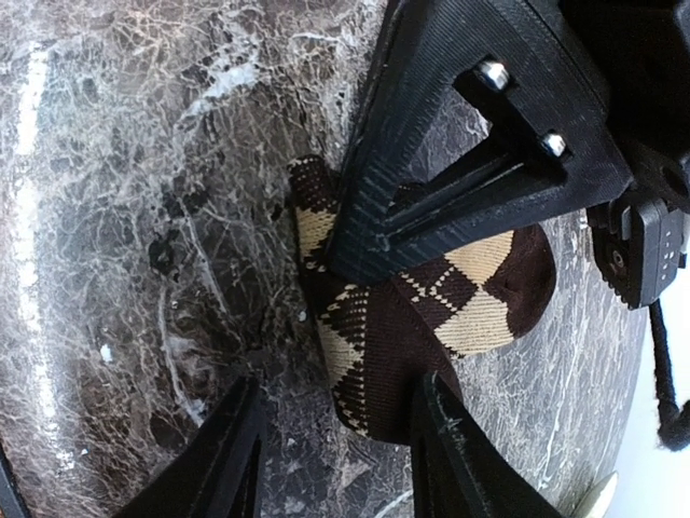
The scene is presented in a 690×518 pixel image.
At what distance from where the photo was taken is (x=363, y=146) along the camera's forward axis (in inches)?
3.08

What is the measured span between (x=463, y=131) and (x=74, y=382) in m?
0.183

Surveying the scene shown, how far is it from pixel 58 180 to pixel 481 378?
20.2 centimetres

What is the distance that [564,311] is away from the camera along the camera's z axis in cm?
23.3

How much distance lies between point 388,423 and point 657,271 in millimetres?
106

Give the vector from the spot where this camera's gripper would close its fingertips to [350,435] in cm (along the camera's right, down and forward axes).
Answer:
(0.6, 4.0, 5.6)

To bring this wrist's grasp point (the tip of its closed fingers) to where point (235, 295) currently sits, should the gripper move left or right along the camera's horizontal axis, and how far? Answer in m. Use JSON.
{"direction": "left", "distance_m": 0.031}

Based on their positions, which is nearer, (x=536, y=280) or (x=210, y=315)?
(x=210, y=315)

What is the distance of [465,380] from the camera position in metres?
0.172

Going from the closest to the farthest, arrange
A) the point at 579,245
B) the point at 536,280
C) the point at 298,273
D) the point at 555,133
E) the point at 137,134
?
1. the point at 555,133
2. the point at 137,134
3. the point at 298,273
4. the point at 536,280
5. the point at 579,245

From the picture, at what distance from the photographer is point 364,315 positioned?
102mm

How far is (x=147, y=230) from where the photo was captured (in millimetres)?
95

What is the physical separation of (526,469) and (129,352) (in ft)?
0.939

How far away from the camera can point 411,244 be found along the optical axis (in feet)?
0.301

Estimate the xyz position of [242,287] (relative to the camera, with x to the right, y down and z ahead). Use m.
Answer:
(-0.028, 0.008, 0.111)

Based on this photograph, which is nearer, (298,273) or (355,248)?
(355,248)

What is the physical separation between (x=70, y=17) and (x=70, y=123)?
0.035 meters

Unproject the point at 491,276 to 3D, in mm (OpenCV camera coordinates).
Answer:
(70, 8, 156)

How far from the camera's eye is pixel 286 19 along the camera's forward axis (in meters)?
0.112

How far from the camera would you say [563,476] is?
0.289 meters

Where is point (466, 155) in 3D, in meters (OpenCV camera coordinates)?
(0.040, -0.032, 0.105)

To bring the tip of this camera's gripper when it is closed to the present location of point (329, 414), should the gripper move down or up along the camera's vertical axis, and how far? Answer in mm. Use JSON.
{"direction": "down", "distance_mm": 28}

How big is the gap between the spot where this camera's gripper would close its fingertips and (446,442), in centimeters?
3.2

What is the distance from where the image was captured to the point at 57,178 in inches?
3.14

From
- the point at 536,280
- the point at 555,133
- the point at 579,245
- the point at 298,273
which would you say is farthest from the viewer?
the point at 579,245

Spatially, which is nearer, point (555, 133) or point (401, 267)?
point (555, 133)

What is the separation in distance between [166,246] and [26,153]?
0.051 m
